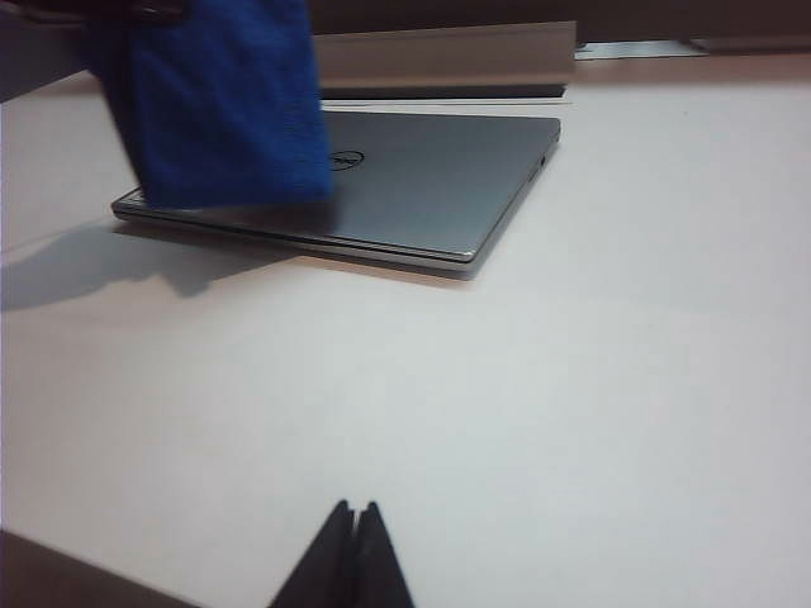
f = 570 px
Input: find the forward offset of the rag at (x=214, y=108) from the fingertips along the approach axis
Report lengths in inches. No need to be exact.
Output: Around 11 inches forward.
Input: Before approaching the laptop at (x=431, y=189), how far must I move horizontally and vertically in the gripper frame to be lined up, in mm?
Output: The sideways and vertical offset from the gripper's axis to the laptop at (x=431, y=189) is 16 millimeters right and 70 millimeters down.
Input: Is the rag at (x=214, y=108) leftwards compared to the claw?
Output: Yes.
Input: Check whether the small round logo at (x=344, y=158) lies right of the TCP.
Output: No.
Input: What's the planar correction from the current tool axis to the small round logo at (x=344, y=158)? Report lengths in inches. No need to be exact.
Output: The gripper should go 2 inches left and 3 inches down.
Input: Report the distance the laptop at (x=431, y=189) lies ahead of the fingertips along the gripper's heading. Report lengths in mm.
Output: Roughly 346 millimeters ahead of the tips.
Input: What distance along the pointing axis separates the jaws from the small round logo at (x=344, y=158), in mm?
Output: Looks like 425 millimeters.
